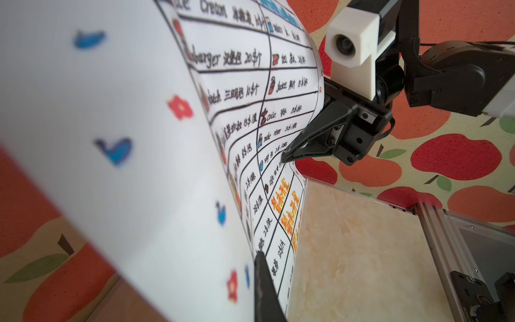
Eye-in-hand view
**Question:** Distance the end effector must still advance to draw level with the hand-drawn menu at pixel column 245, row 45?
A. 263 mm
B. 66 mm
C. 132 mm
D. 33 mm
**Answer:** D. 33 mm

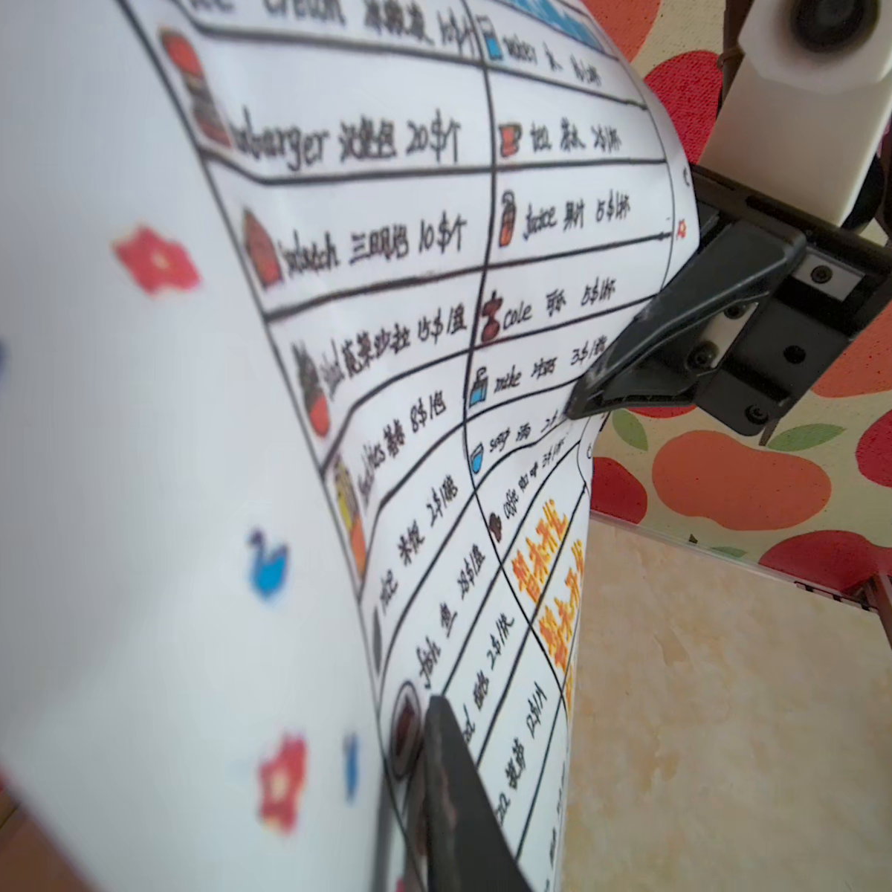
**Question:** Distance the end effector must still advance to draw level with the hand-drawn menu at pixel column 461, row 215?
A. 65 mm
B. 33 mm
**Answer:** B. 33 mm

